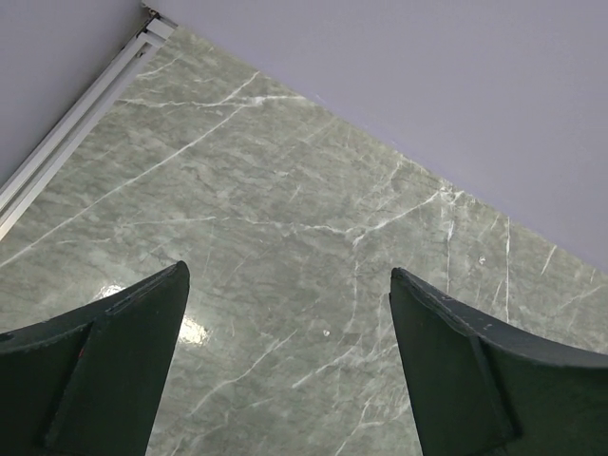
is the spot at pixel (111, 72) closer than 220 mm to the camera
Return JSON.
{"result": false}
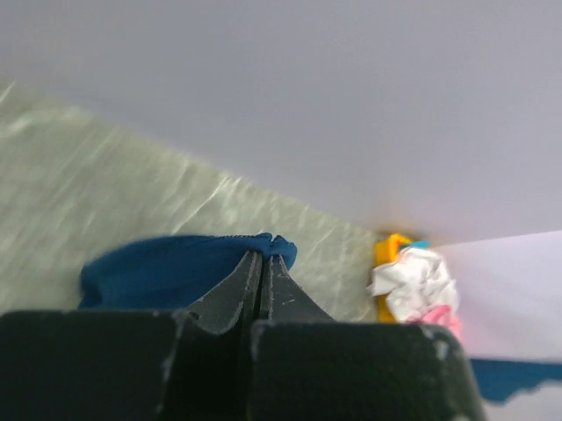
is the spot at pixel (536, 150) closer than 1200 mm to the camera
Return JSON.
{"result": true}
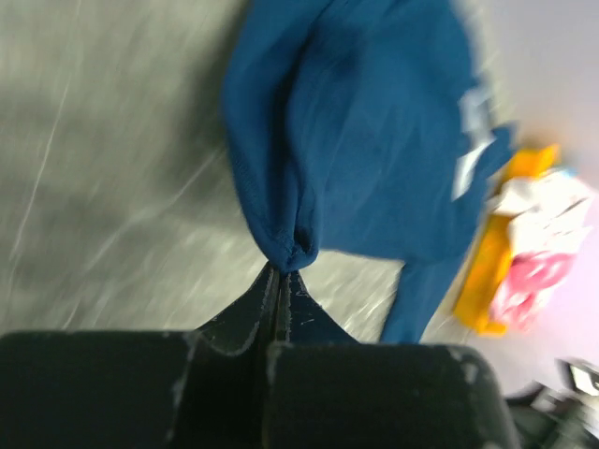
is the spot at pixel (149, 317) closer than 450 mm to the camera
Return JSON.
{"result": true}
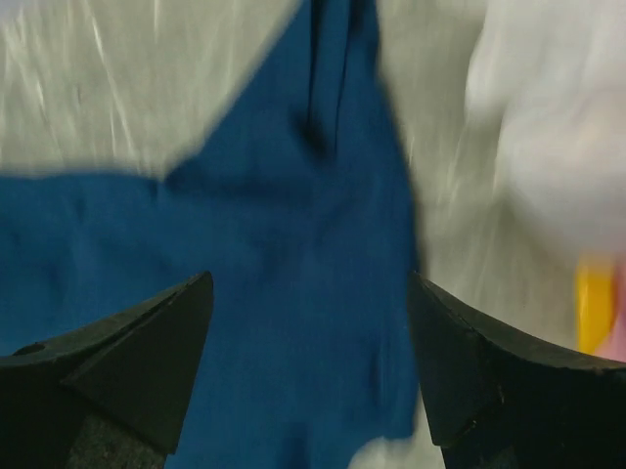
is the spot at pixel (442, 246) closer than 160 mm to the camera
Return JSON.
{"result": false}
